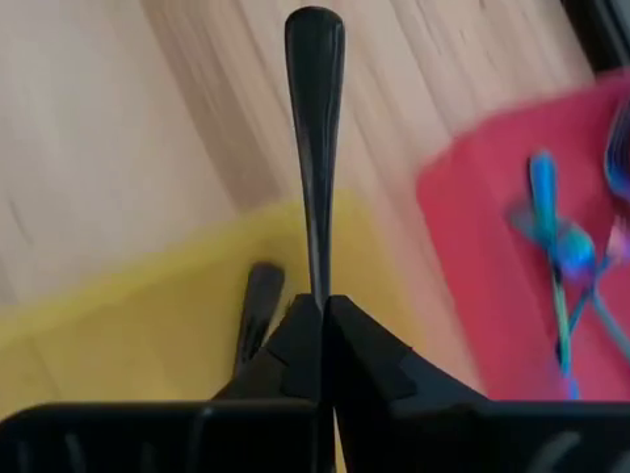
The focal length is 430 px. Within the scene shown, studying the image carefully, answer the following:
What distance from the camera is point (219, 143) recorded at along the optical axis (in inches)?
8.93

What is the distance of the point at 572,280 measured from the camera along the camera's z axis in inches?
10.89

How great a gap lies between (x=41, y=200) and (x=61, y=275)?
0.124ft

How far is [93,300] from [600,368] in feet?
0.996

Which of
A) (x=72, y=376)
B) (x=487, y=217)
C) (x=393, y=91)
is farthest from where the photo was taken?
(x=393, y=91)

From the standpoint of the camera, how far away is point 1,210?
0.627ft

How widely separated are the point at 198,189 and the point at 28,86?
0.097m

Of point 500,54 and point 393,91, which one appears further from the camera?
point 500,54

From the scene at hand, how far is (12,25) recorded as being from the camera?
20.2 cm

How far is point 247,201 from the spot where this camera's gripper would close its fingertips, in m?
0.130

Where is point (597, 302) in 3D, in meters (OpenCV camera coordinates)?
(0.178, 0.042, 0.279)

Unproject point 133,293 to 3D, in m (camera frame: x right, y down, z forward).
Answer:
(-0.090, 0.028, 0.204)

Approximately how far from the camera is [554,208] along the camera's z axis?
0.905 ft

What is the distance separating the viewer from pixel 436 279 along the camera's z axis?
255mm

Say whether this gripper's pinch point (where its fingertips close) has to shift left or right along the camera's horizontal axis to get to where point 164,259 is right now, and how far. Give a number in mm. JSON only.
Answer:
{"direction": "left", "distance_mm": 79}

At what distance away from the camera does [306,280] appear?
0.231 meters

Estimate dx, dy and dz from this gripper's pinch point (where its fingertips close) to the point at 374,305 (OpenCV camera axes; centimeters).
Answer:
(3.0, 2.0, 13.2)

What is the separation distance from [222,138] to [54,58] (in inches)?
3.64

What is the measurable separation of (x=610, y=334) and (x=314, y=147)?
27.6cm

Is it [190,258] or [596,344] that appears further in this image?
[596,344]

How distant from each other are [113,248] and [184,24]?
0.420ft

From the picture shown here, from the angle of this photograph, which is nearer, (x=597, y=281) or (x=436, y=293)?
(x=436, y=293)

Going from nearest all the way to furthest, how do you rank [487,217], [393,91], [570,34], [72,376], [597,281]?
1. [72,376]
2. [487,217]
3. [393,91]
4. [597,281]
5. [570,34]

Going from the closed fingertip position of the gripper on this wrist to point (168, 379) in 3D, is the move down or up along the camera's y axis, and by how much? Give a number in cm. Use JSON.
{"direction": "down", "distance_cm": 5.1}

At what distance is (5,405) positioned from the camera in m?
0.182

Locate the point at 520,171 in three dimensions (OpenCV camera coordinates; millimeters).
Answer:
(131, -42, 282)

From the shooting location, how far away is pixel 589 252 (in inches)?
10.53
